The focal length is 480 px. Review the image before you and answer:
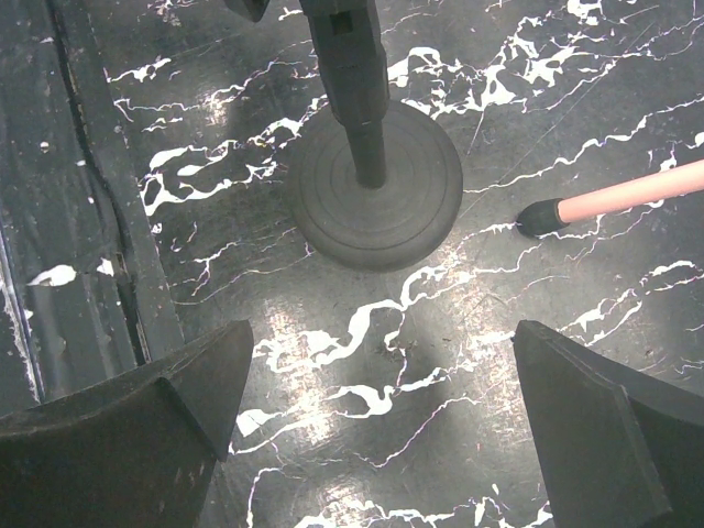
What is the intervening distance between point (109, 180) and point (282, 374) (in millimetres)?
173

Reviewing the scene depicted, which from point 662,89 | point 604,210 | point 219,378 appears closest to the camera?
point 219,378

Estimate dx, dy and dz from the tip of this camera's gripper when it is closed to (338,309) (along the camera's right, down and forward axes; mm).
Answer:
(-17, 8, 146)

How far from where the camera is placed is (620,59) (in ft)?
0.985

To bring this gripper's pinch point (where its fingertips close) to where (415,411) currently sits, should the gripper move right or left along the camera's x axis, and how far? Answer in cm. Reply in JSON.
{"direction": "right", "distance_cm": 2.8}

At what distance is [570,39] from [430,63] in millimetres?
94

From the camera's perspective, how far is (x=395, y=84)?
0.314m

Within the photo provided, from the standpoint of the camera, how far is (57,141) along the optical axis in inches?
13.24

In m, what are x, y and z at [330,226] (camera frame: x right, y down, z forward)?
(-0.013, -0.024, 0.303)

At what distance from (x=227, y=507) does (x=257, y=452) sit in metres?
0.036

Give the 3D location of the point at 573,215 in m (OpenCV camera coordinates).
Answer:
(0.123, -0.027, 0.256)

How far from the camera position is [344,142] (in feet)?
1.021

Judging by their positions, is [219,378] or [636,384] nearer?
[636,384]

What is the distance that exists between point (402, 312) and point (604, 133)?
0.174 metres

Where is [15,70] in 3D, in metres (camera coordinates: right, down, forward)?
(-0.232, -0.134, 0.347)

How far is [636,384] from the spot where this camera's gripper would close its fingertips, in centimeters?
7.7

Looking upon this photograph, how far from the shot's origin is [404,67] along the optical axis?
315 millimetres

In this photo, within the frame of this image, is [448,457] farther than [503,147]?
No

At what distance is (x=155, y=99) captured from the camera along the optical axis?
331mm

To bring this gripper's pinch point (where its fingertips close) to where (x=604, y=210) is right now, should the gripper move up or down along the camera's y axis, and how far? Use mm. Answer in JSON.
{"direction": "up", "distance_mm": 49}

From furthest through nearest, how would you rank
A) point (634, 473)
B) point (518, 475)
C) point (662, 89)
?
point (662, 89)
point (518, 475)
point (634, 473)

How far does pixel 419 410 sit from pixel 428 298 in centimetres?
6.7

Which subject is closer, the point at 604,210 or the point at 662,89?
the point at 604,210

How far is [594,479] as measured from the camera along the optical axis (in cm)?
8.9

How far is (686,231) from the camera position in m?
0.279

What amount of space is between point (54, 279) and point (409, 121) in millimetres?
251

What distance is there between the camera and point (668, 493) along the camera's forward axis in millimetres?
65
